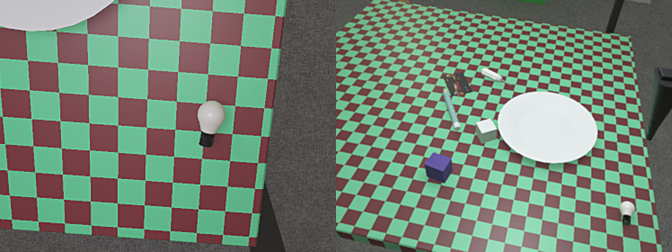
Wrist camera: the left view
How far away from the viewer does the spot at pixel column 66, row 68 sit?
A) 37.4 cm
B) 26.6 cm
C) 18.9 cm
=> A
Give the range difference of the spot at pixel column 80, row 142 relative to the spot at pixel column 282, row 10.
A) 9.7 cm
B) 3.1 cm
C) 5.5 cm
D) 1.8 cm
=> C
Out of the spot at pixel column 189, row 180 and the spot at pixel column 335, row 179, which one is the farther away?
A) the spot at pixel column 189, row 180
B) the spot at pixel column 335, row 179
=> B
Which object has the greater depth, the bulb @ column 210, row 121 or the spot at pixel column 307, row 108?
A) the bulb @ column 210, row 121
B) the spot at pixel column 307, row 108
=> B
The spot at pixel column 88, row 250 closer than 190 cm to the lens?
A) Yes
B) No
=> A
Based on this photo, what's the distance between the bulb @ column 210, row 121 and the spot at pixel column 189, row 180?
A) 7.5 cm
B) 14.1 cm
=> A
